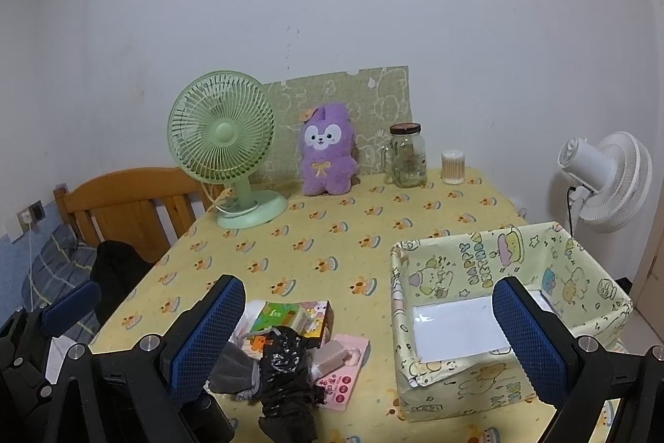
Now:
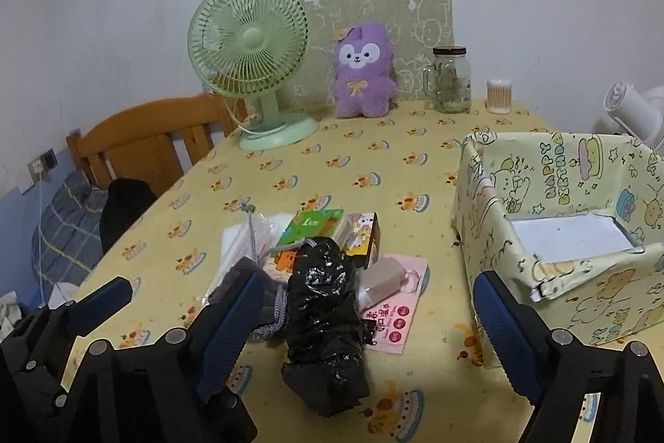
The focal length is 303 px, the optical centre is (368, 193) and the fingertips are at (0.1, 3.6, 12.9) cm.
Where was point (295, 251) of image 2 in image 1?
[264, 336]
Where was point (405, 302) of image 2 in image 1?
[349, 372]
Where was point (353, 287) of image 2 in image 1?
[305, 365]
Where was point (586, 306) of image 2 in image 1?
[468, 385]
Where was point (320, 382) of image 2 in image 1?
[283, 430]
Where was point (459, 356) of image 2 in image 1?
[388, 413]
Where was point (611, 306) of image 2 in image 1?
[497, 382]
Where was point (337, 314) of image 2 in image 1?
[293, 384]
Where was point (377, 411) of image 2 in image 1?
out of view
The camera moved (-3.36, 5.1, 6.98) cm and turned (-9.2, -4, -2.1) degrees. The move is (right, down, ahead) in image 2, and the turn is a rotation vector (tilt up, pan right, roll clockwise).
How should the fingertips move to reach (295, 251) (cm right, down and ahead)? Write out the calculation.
Match in image 1: (264, 336)
Lens distortion: too large to triangulate
Depth by eye: about 22.5 cm
Right of the camera: about -5.6 cm
Down from the camera: about 4.5 cm
Offset = (right, down, depth) - fingertips = (-5.6, 4.5, 22.5) - (0.1, 3.6, 12.9) = (-5.7, 0.9, 9.6) cm
If I closed now, would that point be between the fingertips? no
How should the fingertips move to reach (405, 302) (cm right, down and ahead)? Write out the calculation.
Match in image 1: (349, 372)
Lens distortion: too large to triangulate
Depth by eye: about 21.1 cm
Right of the camera: about 2.8 cm
Down from the camera: about 8.0 cm
Offset = (right, down, depth) - fingertips = (2.8, 8.0, 21.1) - (0.1, 3.6, 12.9) = (2.7, 4.4, 8.2) cm
If I closed now, would that point be between the fingertips? no
